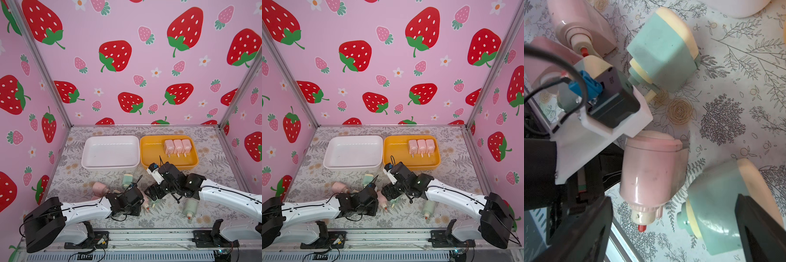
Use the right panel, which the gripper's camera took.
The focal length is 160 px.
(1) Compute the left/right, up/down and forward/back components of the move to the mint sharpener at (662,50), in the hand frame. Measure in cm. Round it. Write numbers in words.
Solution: left: one centimetre, up: seven centimetres, forward: twelve centimetres
